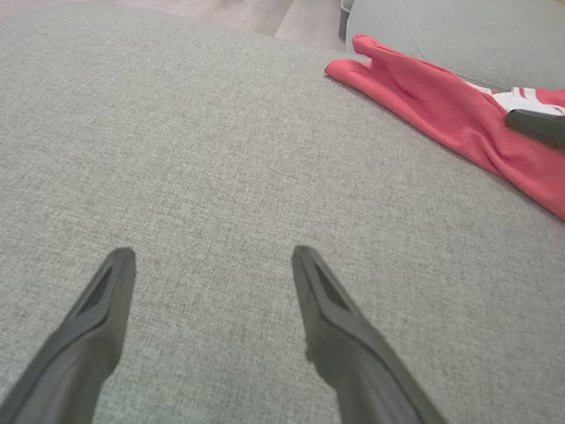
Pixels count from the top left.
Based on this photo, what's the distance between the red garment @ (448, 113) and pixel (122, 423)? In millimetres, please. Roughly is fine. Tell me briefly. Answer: About 249 millimetres apart.
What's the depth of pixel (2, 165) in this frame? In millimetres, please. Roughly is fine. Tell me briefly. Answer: Approximately 167 millimetres.
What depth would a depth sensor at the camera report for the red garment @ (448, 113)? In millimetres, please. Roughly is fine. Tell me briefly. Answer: 267 millimetres from the camera.
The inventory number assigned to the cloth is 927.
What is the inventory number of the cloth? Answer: The cloth's inventory number is 927.
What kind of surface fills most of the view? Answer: Grey upholstered fabric, like a sofa seat
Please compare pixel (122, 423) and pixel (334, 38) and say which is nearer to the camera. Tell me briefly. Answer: Going with pixel (122, 423).
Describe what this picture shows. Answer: Two dark gripper fingers reach over a grey fabric surface, with a red and white cloth and part of a dark object at the upper right.
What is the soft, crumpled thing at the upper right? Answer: A piece of red fabric
